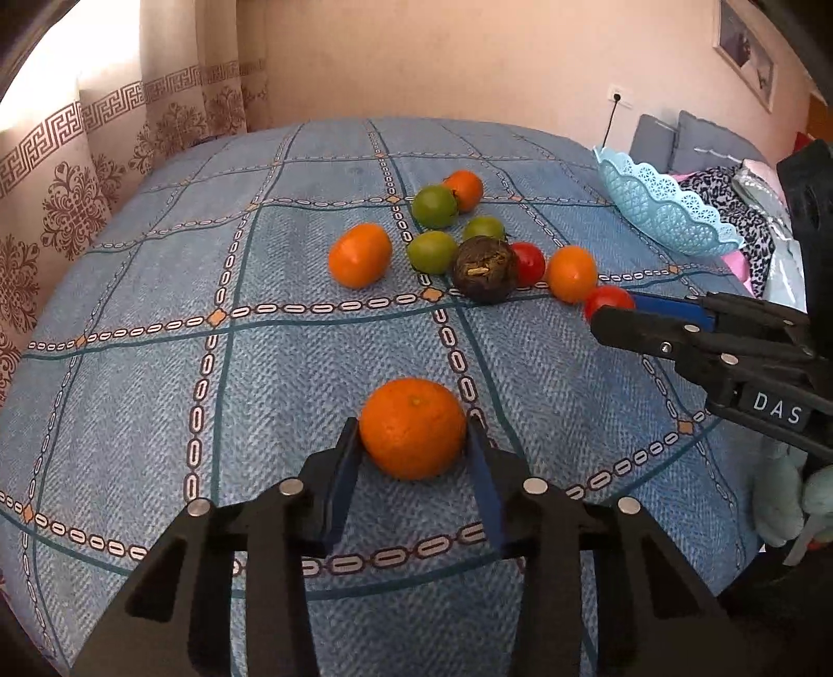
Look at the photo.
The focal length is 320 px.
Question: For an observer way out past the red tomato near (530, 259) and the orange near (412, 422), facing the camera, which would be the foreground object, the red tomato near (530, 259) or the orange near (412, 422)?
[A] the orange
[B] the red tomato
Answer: B

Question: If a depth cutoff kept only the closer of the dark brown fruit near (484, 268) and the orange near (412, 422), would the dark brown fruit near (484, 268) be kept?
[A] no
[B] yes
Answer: A

